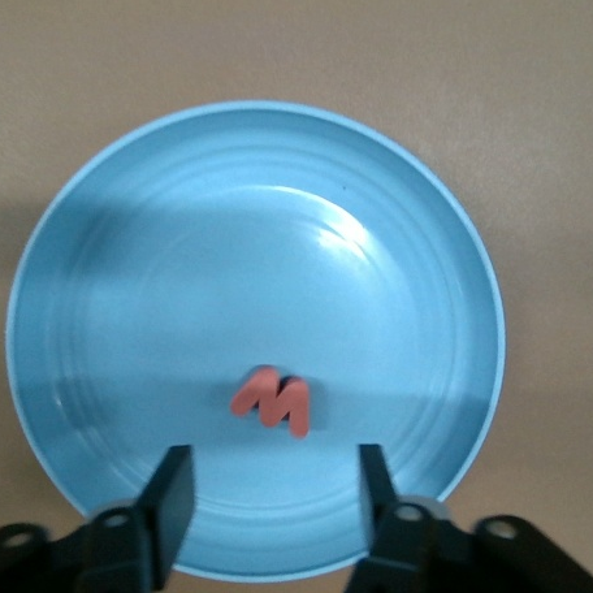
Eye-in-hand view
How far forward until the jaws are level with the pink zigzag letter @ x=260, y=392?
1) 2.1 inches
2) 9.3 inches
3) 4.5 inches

1)

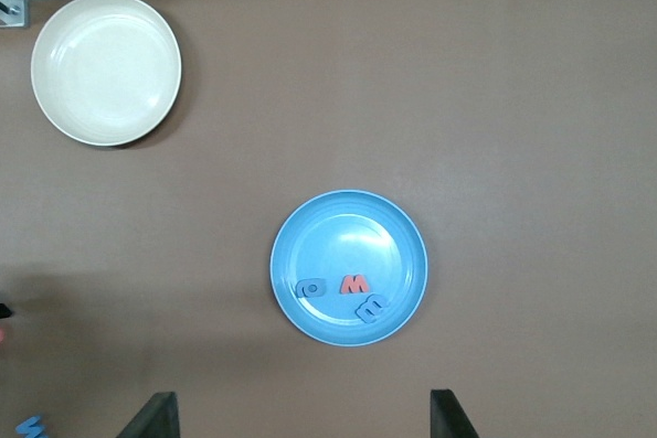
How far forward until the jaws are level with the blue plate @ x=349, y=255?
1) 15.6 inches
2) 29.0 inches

1)

